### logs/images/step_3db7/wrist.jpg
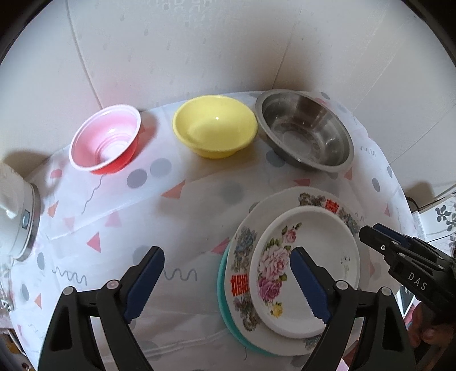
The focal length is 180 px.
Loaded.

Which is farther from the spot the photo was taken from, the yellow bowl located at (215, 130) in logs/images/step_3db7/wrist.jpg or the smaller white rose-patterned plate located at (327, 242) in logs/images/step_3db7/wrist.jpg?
the yellow bowl
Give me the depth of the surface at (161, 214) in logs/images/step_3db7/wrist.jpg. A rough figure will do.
roughly 8 inches
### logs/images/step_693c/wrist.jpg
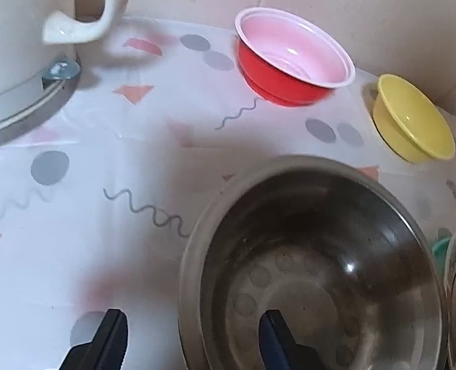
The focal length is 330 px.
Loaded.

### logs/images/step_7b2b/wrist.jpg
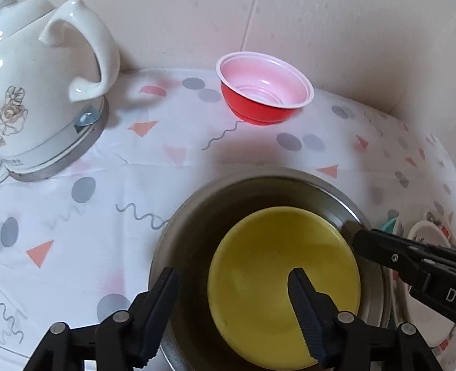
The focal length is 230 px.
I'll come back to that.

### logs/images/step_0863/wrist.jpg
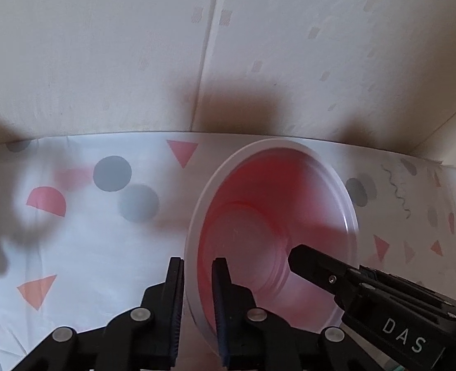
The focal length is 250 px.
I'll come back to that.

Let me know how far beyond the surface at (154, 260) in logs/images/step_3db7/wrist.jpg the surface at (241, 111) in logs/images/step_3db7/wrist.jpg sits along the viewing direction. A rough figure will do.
roughly 6 inches
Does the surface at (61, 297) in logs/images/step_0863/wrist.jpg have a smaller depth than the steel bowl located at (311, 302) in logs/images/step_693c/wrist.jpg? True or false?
true
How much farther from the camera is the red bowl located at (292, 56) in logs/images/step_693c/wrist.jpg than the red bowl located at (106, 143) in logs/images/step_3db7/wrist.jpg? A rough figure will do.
4 inches
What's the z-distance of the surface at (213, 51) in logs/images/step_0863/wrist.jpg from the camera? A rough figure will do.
roughly 6 inches
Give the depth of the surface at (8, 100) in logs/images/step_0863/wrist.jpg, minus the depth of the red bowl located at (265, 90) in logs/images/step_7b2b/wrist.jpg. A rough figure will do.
-7 inches
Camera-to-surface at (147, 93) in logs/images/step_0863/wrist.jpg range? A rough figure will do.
roughly 7 inches
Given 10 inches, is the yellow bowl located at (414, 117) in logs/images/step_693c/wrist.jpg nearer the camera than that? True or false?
false
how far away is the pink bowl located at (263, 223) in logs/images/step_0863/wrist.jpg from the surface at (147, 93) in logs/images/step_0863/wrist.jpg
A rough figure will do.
roughly 5 inches
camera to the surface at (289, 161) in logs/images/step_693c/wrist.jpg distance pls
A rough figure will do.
roughly 7 inches
